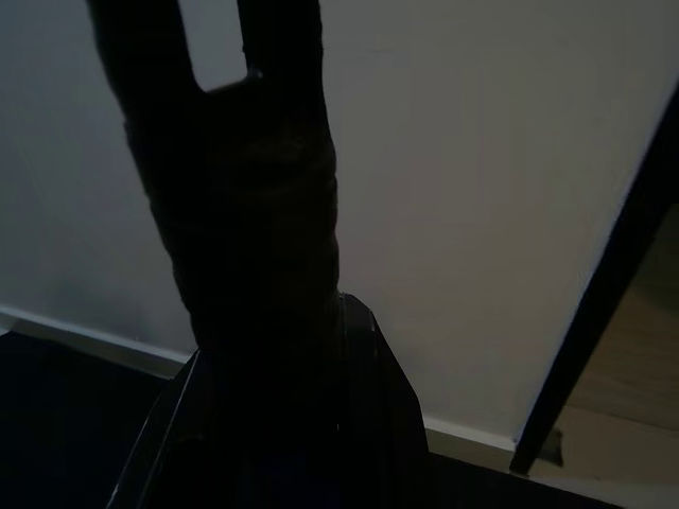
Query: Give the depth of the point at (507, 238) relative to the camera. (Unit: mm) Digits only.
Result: 396
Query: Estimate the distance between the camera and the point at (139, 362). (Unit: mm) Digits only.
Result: 827
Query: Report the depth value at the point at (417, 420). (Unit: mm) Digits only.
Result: 67
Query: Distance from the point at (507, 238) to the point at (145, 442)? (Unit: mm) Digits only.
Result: 381
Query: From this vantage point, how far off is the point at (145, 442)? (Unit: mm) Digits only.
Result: 65
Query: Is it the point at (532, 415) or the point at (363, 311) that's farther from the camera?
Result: point at (532, 415)
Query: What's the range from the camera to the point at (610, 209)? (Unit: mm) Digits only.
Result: 346
